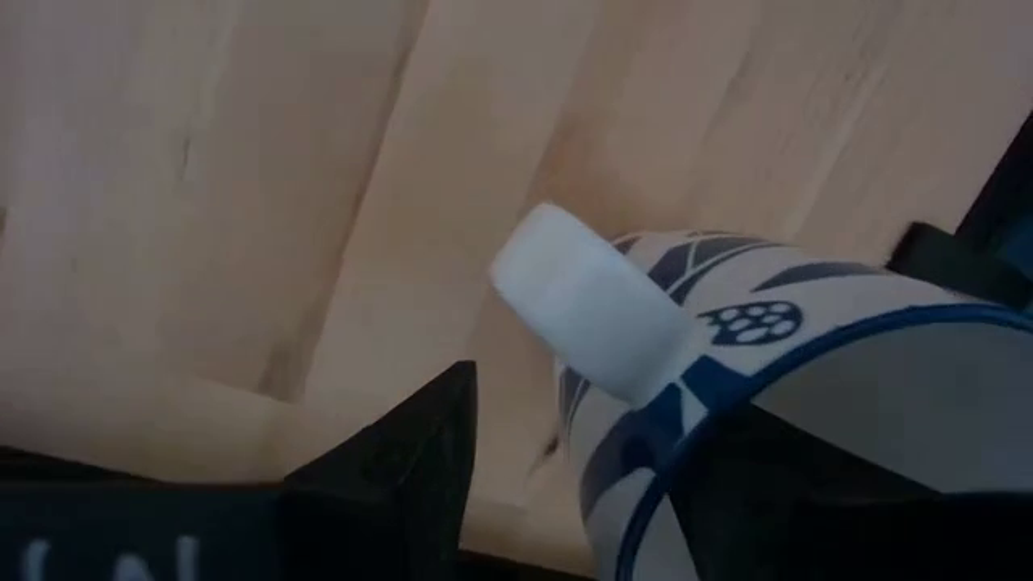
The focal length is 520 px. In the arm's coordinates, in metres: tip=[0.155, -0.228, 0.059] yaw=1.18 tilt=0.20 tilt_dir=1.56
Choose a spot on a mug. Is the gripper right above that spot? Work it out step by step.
Mug: pixel (740, 346)
Spot straight below the gripper: (568, 387)
Error right in the image: about 0.019 m
Error up in the image: about 0.019 m
Image right, in the arm's axes = (cos(yaw), sin(yaw)) = (cos(1.18), sin(1.18)) = (0.381, 0.925)
Image up, in the arm's axes = (-sin(yaw), cos(yaw)) = (-0.925, 0.381)
Move = error right * image right + error up * image up = 0.019 * (0.381, 0.925) + 0.019 * (-0.925, 0.381) = (-0.010, 0.025) m
Target = tip + move = (0.155, -0.228) + (-0.010, 0.025) = (0.145, -0.203) m
Length of the move = sqrt((-0.010)^2 + 0.025^2) = 0.027 m
Lined up (within 0.02 m)? 0.027 >= 0.02, so no
